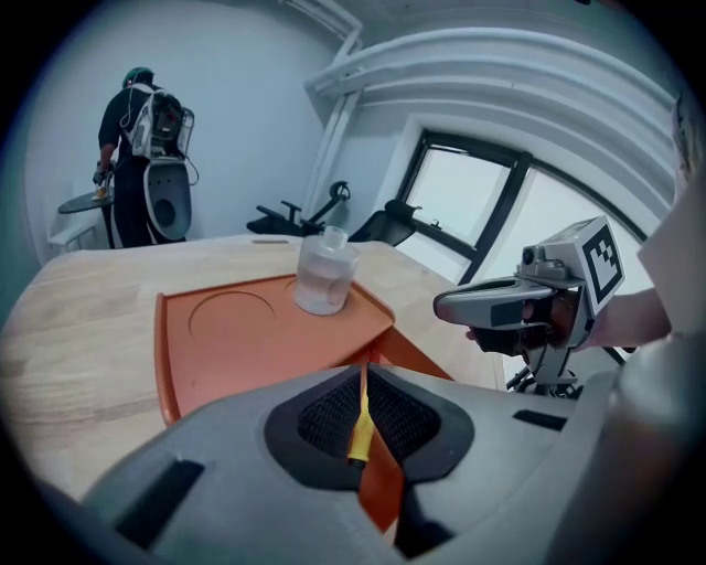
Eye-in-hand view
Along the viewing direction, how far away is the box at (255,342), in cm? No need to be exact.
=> 13 centimetres, roughly.
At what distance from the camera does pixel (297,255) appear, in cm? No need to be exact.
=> It's 45 centimetres away.
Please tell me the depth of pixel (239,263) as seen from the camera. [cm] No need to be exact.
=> Looks like 33 centimetres.
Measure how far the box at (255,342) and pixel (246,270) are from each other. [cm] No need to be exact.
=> Roughly 25 centimetres.
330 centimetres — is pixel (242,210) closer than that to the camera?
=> yes
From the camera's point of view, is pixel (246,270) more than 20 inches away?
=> no
